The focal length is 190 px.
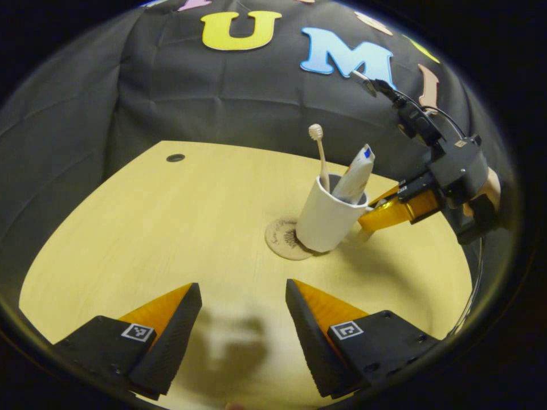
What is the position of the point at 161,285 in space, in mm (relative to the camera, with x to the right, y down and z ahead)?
(-157, 135, 204)

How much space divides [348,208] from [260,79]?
64.2 centimetres

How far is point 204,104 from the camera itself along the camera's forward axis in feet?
1.948

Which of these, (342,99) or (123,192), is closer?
(123,192)

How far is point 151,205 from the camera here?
12.63 inches

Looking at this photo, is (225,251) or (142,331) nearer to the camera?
(142,331)

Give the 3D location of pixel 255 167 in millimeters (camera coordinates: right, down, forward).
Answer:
(-51, -128, 528)

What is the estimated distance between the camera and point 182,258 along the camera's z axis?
0.824 feet

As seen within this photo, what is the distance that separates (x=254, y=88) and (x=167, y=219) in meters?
0.617

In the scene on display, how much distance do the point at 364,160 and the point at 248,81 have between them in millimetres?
619

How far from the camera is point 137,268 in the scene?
0.209 m

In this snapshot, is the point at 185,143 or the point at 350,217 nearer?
the point at 350,217

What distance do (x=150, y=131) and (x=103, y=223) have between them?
2.106 feet

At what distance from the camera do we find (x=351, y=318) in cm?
8.4

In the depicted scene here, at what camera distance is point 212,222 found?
329mm

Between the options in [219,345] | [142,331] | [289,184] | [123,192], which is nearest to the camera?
[142,331]

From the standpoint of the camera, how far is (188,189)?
391 millimetres

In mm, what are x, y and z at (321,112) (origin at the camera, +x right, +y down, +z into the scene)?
(202, -406, 614)

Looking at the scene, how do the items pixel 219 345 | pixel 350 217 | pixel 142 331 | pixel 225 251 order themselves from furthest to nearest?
pixel 225 251
pixel 350 217
pixel 219 345
pixel 142 331

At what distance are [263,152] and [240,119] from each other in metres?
0.199

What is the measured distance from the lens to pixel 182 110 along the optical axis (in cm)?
60.1

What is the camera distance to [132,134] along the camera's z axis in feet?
2.111

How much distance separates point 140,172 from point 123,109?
58.3cm
